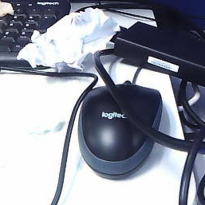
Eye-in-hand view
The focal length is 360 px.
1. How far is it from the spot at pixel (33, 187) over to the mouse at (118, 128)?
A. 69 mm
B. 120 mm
A.
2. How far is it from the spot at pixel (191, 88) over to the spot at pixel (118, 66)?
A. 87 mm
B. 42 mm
A.
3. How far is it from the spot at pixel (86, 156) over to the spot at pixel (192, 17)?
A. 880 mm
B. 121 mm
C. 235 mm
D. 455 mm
D.
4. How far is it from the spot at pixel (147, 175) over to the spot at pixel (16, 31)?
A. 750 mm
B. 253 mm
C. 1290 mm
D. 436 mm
B.
